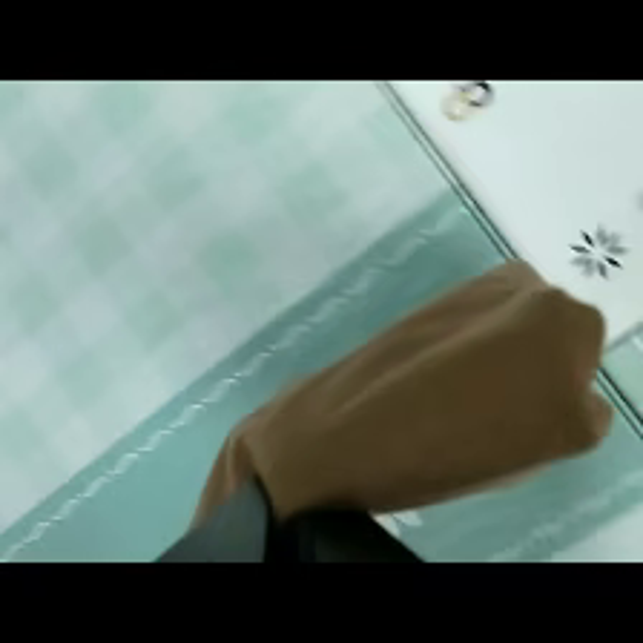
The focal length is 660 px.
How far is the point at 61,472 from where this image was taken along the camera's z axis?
0.57m

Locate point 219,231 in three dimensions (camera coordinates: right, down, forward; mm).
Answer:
(-47, -101, 522)

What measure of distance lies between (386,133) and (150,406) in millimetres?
283

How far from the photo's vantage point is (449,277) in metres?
0.48

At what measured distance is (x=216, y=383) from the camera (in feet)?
1.74

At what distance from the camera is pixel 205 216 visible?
0.53m

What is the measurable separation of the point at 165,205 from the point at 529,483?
353 millimetres

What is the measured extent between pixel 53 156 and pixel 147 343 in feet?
0.58

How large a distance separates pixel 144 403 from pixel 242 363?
0.09 meters

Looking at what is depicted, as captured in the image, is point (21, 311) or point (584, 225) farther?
point (21, 311)

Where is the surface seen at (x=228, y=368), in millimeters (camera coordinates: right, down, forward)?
(-41, 8, 526)

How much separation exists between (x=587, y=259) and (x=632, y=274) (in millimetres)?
31

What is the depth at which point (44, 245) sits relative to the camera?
556 millimetres

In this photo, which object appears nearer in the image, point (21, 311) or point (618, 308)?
point (618, 308)

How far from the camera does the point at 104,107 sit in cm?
53.9

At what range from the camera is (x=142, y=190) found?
535 millimetres

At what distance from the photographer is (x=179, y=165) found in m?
0.53

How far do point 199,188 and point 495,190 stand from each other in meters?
0.23

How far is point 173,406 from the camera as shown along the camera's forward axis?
53.9 cm

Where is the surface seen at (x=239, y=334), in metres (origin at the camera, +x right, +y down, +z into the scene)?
(-0.031, -0.019, 0.522)
